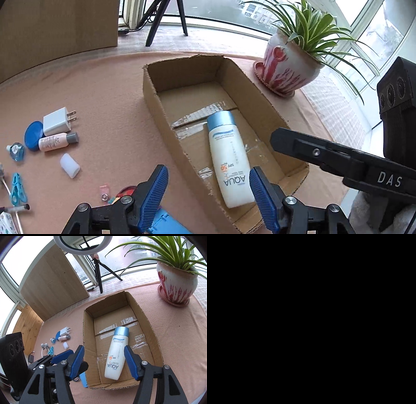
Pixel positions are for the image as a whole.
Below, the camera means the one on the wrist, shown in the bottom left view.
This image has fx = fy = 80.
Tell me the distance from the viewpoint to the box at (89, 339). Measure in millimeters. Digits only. 235
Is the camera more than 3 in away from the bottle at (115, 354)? Yes
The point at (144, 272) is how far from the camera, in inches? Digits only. 15.4
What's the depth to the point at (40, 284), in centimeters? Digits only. 38.1
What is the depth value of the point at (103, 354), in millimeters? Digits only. 225
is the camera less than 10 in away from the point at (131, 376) Yes
